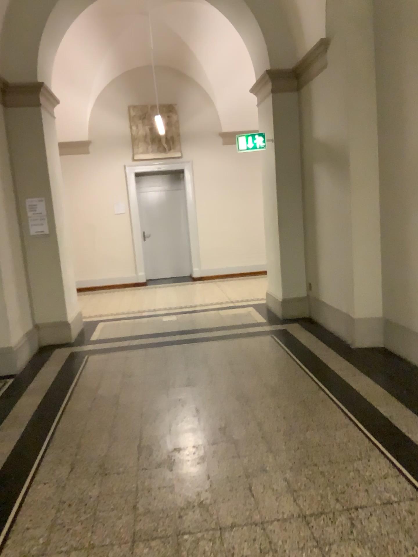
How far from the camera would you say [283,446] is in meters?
2.83

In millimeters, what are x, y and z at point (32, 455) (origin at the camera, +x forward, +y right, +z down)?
(2963, -1113, 1158)

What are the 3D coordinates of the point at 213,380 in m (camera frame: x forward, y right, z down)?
(3.96, 0.04, 0.92)

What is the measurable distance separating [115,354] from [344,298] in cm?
242

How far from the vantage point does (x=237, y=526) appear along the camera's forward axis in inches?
85.0

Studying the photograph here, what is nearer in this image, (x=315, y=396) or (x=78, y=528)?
(x=78, y=528)

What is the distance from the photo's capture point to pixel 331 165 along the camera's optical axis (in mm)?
4727

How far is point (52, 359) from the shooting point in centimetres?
481

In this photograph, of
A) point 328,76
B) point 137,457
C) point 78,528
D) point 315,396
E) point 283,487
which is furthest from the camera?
point 328,76

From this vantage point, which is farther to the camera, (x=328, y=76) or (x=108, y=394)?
(x=328, y=76)

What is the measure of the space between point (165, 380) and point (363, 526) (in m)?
2.22

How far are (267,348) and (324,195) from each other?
1700mm

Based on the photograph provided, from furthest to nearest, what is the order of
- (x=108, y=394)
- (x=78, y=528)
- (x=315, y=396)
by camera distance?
(x=108, y=394) → (x=315, y=396) → (x=78, y=528)

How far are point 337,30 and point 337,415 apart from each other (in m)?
3.51

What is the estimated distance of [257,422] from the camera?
316 centimetres

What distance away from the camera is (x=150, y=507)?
2348 mm

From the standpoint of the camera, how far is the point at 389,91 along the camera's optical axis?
396 centimetres

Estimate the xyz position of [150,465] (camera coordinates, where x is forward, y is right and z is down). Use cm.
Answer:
(272, -34, 113)

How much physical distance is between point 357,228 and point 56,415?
3.12 meters

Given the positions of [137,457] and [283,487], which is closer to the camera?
[283,487]

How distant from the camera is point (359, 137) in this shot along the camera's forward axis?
14.2 ft

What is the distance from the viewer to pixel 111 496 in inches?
97.0

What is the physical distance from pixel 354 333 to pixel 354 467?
2.26m
